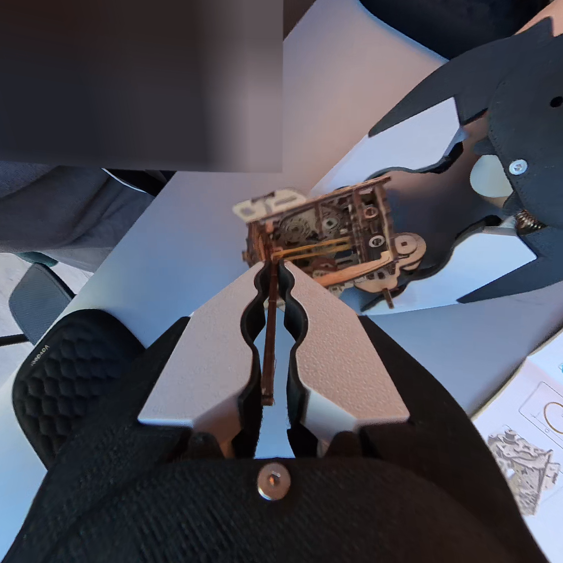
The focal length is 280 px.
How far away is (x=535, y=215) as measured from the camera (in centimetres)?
12.0

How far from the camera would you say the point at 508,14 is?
19.4cm

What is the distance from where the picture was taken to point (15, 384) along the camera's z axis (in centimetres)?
24.5

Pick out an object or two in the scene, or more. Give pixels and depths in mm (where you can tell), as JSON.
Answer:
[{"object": "yellowish band", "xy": [313, 247]}, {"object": "instruction booklet", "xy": [558, 422], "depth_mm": 176}, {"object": "thin brown wooden strip", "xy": [269, 343], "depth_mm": 106}, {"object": "chair", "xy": [39, 295], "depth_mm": 425}]

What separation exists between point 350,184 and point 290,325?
10.1 cm

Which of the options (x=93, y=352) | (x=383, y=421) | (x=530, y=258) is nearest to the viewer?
(x=383, y=421)

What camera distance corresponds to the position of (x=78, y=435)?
0.061 metres

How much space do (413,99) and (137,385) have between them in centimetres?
16.2

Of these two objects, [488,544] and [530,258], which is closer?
[488,544]

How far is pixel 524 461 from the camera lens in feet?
0.580

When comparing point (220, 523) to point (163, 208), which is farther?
point (163, 208)

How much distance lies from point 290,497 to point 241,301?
0.065 m

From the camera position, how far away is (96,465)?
0.180 feet

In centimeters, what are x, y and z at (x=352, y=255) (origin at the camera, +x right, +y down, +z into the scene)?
(4.1, -1.5, 16.5)

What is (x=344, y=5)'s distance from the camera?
9.44 inches

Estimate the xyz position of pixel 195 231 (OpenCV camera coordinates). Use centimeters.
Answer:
(-7.7, -4.4, 24.7)

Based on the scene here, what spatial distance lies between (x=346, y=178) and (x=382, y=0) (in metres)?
0.171

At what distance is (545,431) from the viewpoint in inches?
6.94
